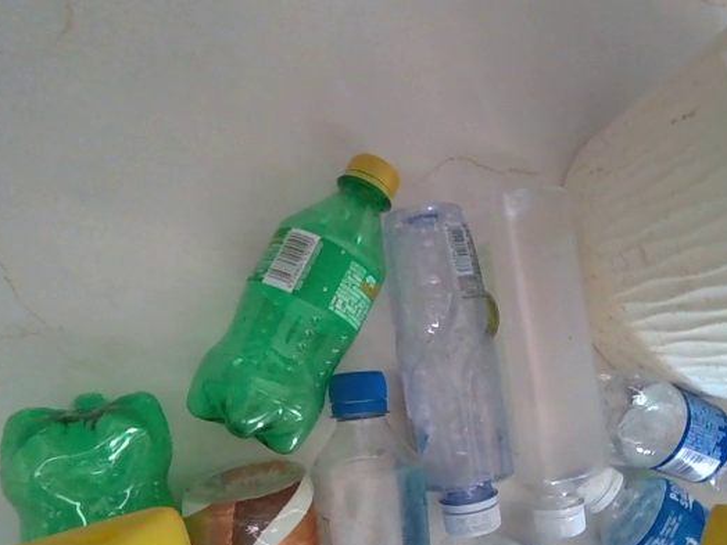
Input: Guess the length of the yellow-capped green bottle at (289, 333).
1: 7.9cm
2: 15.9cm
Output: 2
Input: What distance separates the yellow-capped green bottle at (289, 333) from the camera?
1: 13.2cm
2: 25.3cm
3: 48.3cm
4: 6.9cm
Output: 2
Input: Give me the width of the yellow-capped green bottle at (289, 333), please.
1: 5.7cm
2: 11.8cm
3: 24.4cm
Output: 1
